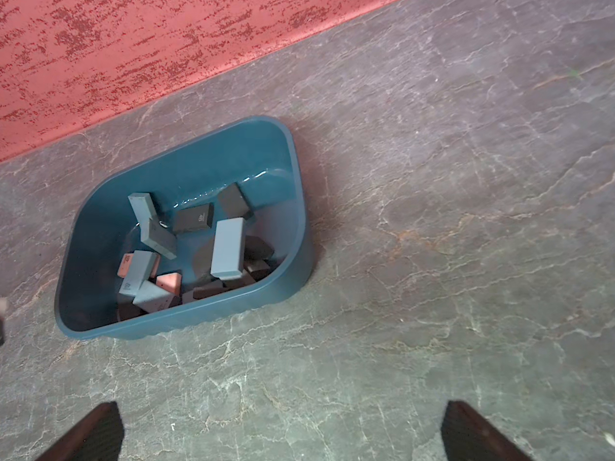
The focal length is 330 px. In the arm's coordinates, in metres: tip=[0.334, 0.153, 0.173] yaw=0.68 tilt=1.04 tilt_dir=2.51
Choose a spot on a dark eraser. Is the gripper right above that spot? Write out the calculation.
Dark eraser: at (193, 220)
Going straight down, the gripper lands at: (374, 434)
Offset right in the picture ≈ -0.165 m
Offset up in the picture ≈ 0.189 m
Picture right, in the arm's axes = (cos(yaw), sin(yaw)) = (cos(0.68), sin(0.68)) = (0.778, 0.629)
Picture up, in the arm's axes = (-sin(yaw), cos(yaw)) = (-0.629, 0.778)
Move = offset right · picture right + offset up · picture up = -0.165 · (0.778, 0.629) + 0.189 · (-0.629, 0.778) = (-0.247, 0.043) m
Goal = tip + move = (0.334, 0.153) + (-0.247, 0.043) = (0.087, 0.196) m
Length of the move = √((-0.247)² + 0.043²) = 0.251 m
Lined up (within 0.02 m)? 0.251 ≥ 0.02, so no
